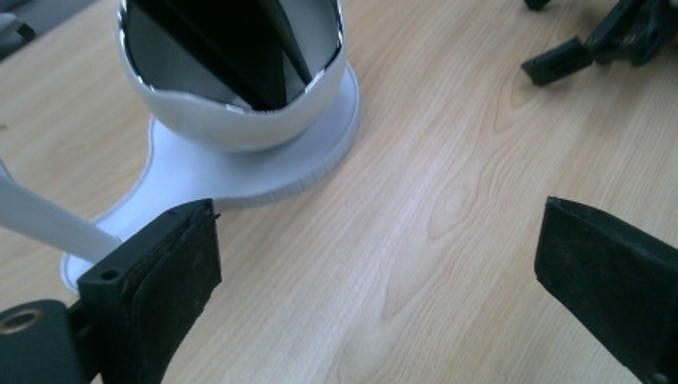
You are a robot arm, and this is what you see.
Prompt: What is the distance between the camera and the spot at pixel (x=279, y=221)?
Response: The distance from the camera to the spot at pixel (x=279, y=221) is 234 mm.

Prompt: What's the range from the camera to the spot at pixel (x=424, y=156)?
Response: Along the camera's viewing axis, the spot at pixel (x=424, y=156) is 247 mm out.

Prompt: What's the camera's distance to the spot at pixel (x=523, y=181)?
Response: The estimated depth of the spot at pixel (x=523, y=181) from the camera is 228 mm.

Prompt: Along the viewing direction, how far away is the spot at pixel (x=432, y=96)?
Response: The range from the camera to the spot at pixel (x=432, y=96) is 274 mm.

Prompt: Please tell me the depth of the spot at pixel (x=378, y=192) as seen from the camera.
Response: Judging by eye, the spot at pixel (x=378, y=192) is 237 mm from the camera.

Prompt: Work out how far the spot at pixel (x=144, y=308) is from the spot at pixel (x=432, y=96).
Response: The vector from the spot at pixel (x=144, y=308) to the spot at pixel (x=432, y=96) has a length of 257 mm.

